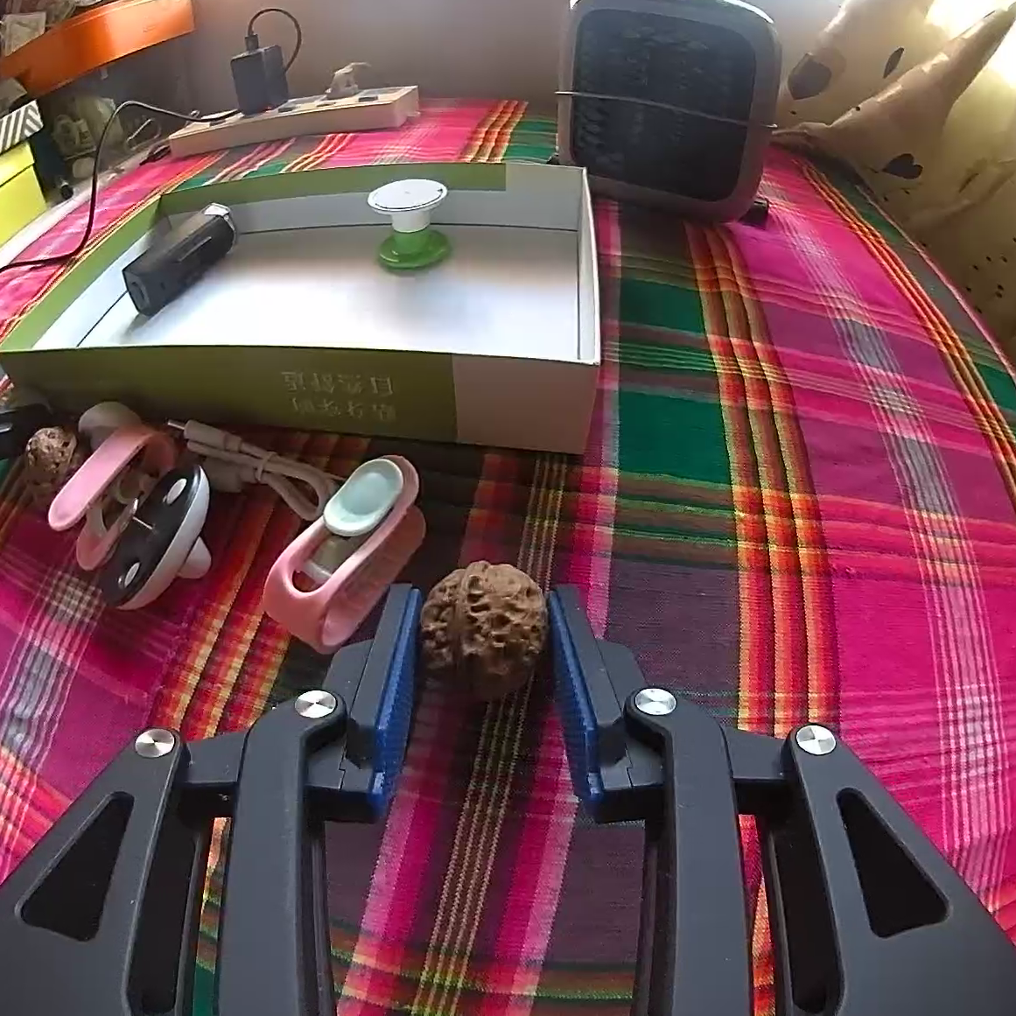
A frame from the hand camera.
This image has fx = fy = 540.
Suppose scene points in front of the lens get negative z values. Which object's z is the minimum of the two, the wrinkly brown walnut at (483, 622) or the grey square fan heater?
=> the grey square fan heater
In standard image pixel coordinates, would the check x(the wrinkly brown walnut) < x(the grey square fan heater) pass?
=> yes
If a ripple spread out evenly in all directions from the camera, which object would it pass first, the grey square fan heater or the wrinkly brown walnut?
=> the wrinkly brown walnut
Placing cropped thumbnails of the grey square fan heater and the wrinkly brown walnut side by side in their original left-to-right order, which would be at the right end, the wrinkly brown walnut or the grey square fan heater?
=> the grey square fan heater
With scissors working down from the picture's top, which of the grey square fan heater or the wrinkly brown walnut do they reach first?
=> the grey square fan heater
